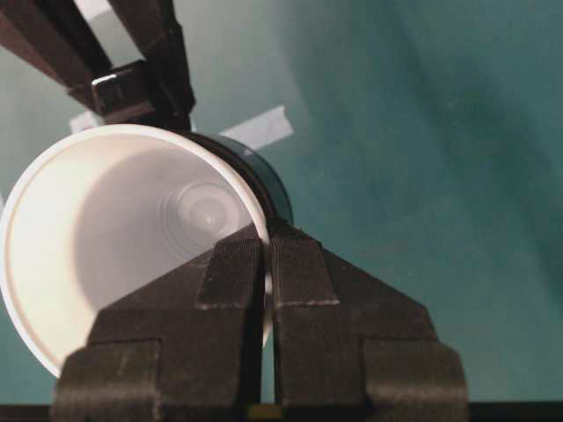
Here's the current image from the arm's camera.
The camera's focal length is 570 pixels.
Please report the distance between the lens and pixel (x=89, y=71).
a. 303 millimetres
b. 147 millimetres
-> b
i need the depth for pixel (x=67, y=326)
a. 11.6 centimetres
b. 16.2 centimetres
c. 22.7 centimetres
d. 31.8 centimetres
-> b
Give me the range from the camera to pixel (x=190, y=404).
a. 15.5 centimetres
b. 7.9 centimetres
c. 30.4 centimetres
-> b
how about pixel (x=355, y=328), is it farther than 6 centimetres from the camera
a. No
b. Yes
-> b
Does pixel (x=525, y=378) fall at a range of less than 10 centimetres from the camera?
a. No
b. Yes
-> a
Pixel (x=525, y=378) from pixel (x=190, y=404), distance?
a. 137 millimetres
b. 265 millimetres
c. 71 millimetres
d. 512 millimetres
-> b
